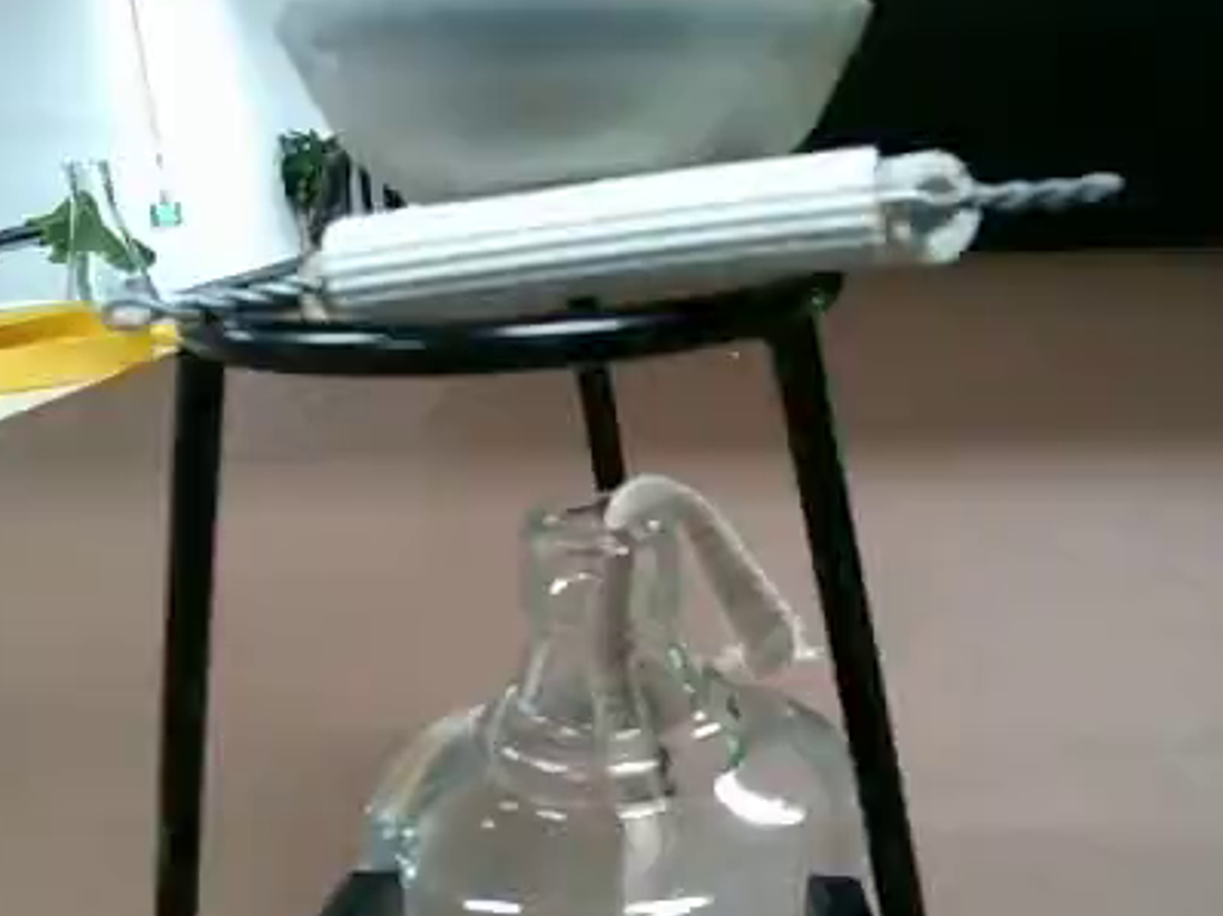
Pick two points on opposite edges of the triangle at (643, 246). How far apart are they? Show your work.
Real span ≈ 1.2 cm
Opposite edges: (634, 177), (651, 301)
Span in the image = √((651 − 634)² + (301 − 177)²) = 125 px
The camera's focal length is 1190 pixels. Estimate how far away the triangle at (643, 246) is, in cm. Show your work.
Distance from the camera = focal length × real span ÷ span in the image = 1190 × 1.2 ÷ 125 = 11.4 cm
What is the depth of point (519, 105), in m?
0.114
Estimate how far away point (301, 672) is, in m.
0.342
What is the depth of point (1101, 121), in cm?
119.4
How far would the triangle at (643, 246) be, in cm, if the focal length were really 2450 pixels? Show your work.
Distance from the camera = focal length × real span ÷ span in the image = 2450 × 1.2 ÷ 125 = 23.5 cm
